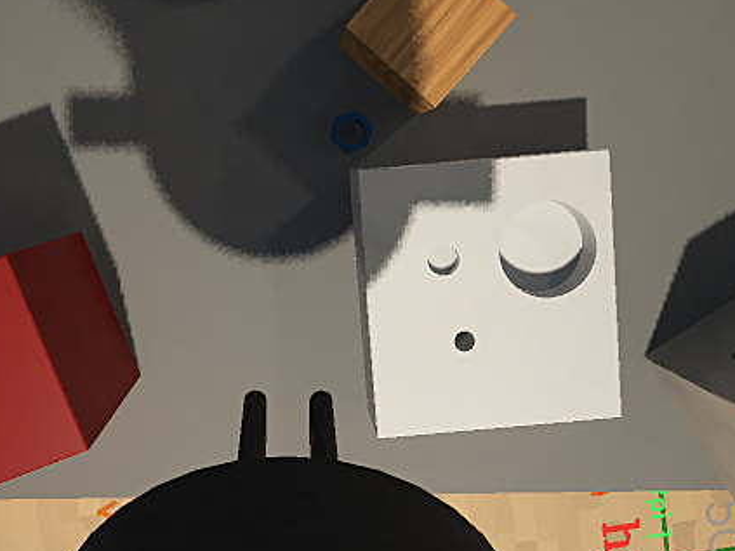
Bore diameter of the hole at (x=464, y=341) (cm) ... 0.7 cm
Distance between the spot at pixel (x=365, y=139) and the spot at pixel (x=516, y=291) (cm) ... 7.1 cm
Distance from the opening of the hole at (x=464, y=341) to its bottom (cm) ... 1.3 cm
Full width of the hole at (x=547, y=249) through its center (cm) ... 3.1 cm
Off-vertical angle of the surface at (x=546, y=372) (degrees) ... 90 degrees
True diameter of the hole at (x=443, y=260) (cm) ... 1.0 cm
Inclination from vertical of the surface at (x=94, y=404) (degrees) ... 0 degrees
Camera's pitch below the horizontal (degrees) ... 80 degrees
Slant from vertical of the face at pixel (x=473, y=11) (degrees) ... 90 degrees
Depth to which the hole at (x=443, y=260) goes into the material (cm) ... 0.4 cm
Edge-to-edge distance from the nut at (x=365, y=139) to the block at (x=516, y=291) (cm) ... 0.6 cm
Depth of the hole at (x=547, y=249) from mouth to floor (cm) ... 1.2 cm
